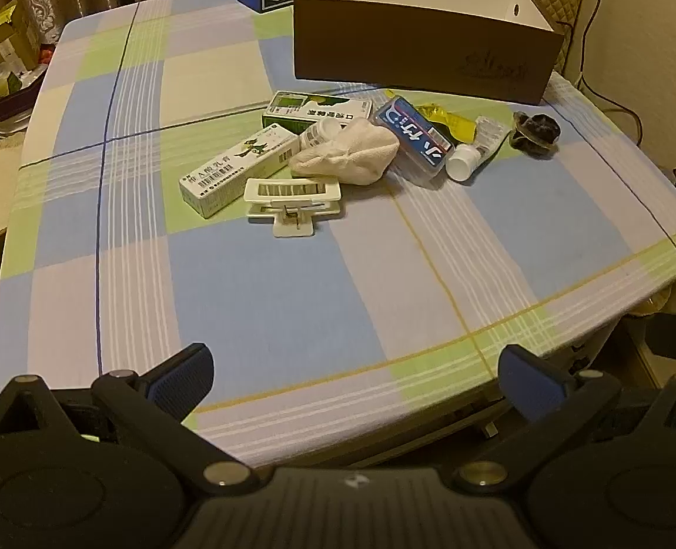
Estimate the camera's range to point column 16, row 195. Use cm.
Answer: approximately 41.0 centimetres
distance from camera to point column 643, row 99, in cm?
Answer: approximately 84.0 centimetres
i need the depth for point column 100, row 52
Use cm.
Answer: approximately 58.1 centimetres
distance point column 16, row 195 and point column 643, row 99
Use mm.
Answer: approximately 1275 millimetres
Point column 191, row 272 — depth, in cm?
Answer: approximately 36.5 centimetres
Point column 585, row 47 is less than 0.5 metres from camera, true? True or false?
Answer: false
